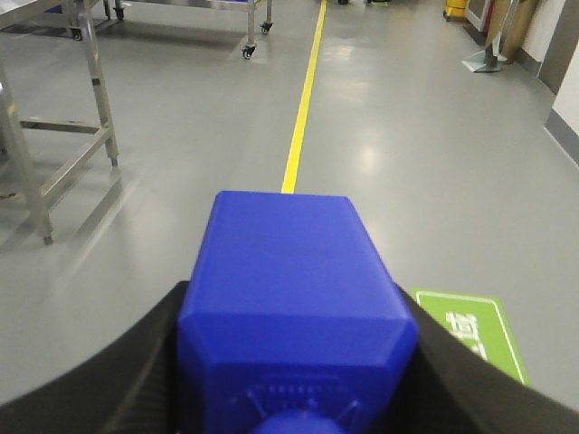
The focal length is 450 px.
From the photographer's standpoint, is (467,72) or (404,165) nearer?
(404,165)

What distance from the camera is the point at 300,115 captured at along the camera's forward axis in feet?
8.756

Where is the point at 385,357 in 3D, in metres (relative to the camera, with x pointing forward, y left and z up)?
(0.083, -0.018, -0.029)

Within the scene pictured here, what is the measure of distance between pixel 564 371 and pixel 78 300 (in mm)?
1475

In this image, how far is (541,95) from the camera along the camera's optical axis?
3164 mm

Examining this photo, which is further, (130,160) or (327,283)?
(130,160)

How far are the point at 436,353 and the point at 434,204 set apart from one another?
6.506 feet

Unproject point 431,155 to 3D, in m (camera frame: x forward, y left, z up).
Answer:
(2.336, -0.737, 0.240)

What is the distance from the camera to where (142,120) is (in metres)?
2.495

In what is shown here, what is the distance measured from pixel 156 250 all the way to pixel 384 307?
1625mm

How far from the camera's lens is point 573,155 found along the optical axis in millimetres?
2391

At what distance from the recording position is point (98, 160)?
211.9 centimetres

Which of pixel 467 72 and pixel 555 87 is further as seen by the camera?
pixel 467 72

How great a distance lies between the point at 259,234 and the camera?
0.382ft

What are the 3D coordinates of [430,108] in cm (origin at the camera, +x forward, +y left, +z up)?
(285.3, -89.4, 59.1)

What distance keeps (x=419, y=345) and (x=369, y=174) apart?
2108 millimetres

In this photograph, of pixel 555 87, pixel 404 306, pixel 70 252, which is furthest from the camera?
pixel 555 87

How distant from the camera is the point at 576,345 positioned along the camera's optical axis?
4.539ft

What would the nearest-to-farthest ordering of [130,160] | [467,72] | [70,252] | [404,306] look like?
[404,306], [70,252], [130,160], [467,72]

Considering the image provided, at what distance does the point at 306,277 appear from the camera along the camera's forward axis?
0.100m

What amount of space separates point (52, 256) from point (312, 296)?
1.712 meters

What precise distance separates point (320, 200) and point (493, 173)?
229.3cm

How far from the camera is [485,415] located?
66mm
